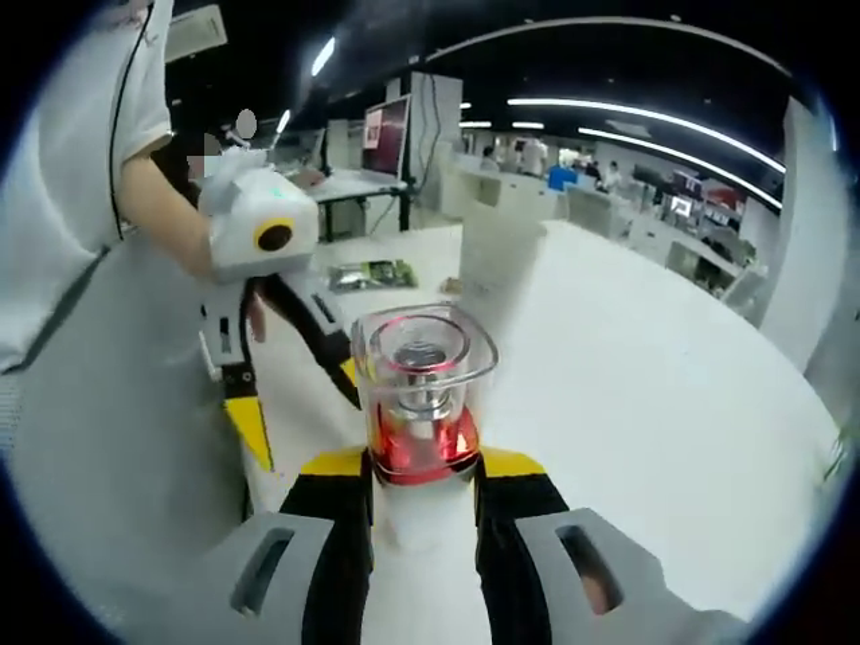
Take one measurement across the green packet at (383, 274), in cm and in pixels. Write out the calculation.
Real size ≈ 15.5 cm
Opposite edges: (330, 279), (414, 272)
Size in pixels = √((414 − 330)² + (279 − 272)²) = 84 px
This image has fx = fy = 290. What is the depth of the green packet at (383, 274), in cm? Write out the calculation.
Distance from the camera = focal length × real size / size in pixels = 290 × 15.5 / 84 = 53.5 cm
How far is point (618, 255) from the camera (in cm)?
74.1
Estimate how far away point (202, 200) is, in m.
0.13
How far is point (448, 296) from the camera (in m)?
0.45
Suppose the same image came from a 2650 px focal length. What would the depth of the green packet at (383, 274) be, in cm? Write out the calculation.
Distance from the camera = focal length × real size / size in pixels = 2650 × 15.5 / 84 = 489.0 cm
